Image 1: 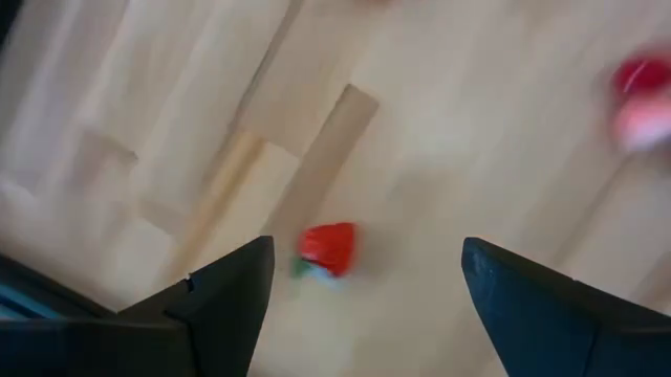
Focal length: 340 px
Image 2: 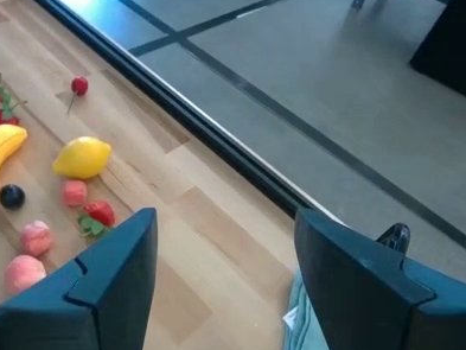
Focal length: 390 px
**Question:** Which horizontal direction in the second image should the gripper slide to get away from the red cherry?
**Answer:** right

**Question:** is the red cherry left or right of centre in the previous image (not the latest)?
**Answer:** right

